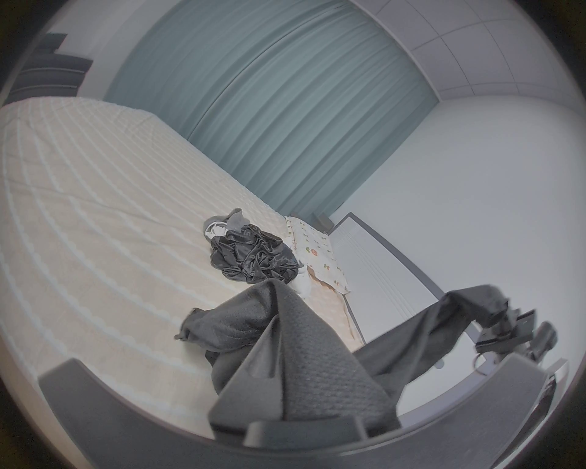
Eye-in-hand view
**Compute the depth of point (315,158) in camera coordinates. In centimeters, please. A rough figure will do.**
150 cm

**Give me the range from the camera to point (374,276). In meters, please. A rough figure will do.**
0.85 m

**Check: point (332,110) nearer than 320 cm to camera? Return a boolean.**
true

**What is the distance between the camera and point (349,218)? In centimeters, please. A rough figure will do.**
141 cm

